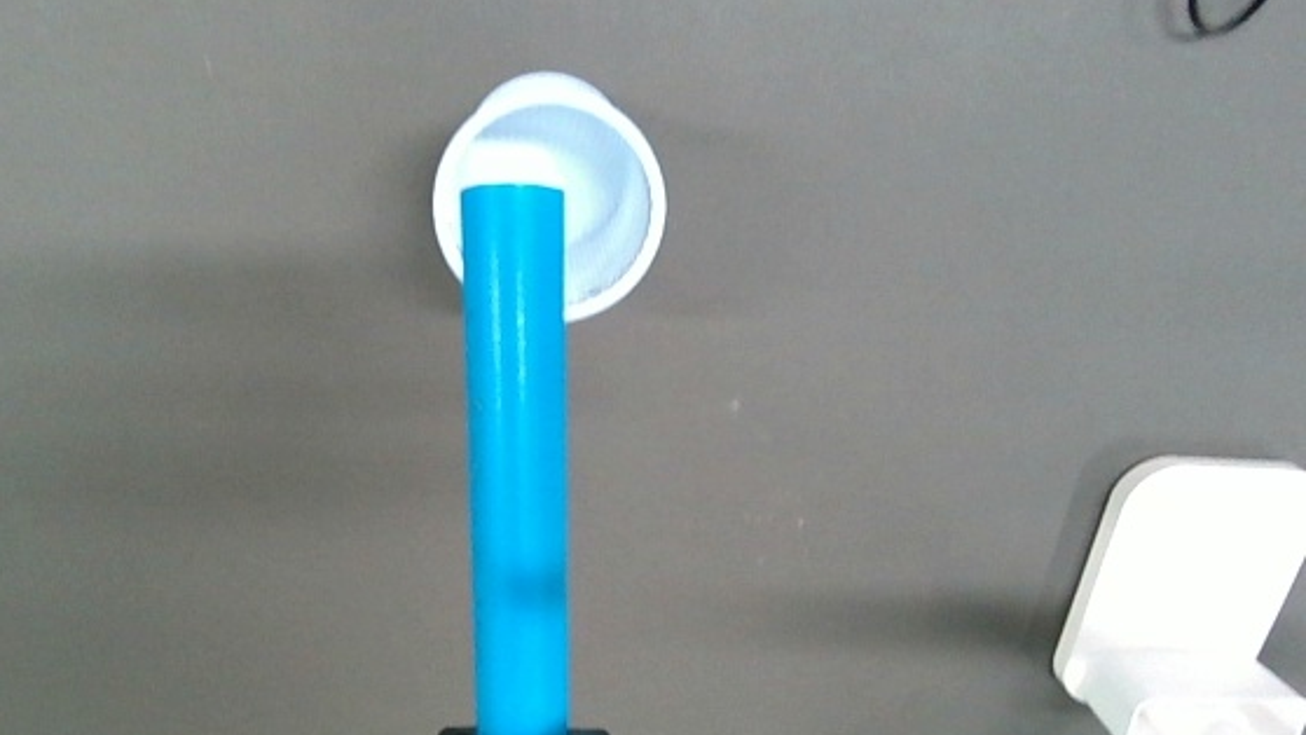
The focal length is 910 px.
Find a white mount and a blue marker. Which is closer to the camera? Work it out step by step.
White mount: at (1178, 626), depth: about 55.0 cm
Blue marker: at (518, 497), depth: about 13.4 cm
Compare the depths: 13.4 < 55.0
Closer: blue marker
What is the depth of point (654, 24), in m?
0.41
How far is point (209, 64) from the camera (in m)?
0.42
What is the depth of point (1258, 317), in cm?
48.1
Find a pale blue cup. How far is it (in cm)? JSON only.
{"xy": [605, 202], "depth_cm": 42.8}
